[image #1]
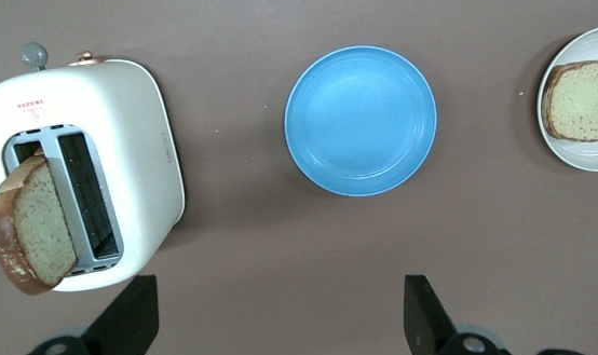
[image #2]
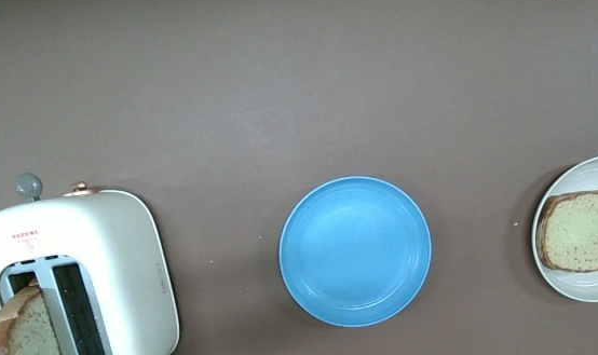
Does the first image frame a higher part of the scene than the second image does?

No

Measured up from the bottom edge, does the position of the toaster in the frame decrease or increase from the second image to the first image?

Increase

